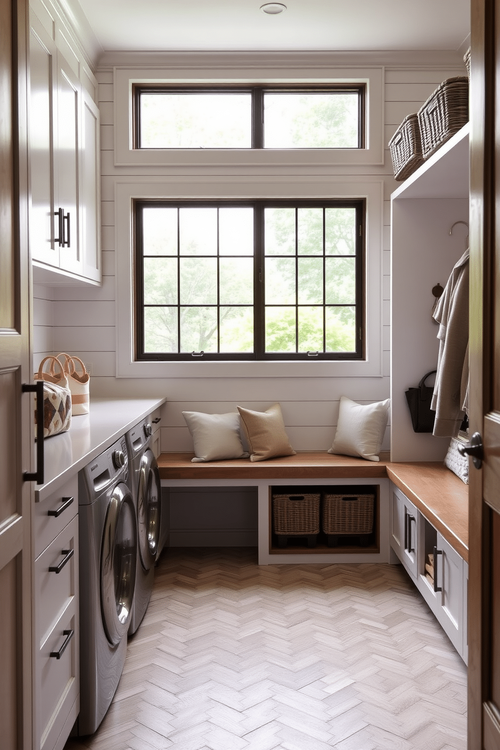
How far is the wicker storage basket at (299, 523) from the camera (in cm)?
356.1
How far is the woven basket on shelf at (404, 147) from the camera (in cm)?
320.1
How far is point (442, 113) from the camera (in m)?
2.482
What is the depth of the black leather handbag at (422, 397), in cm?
350.8
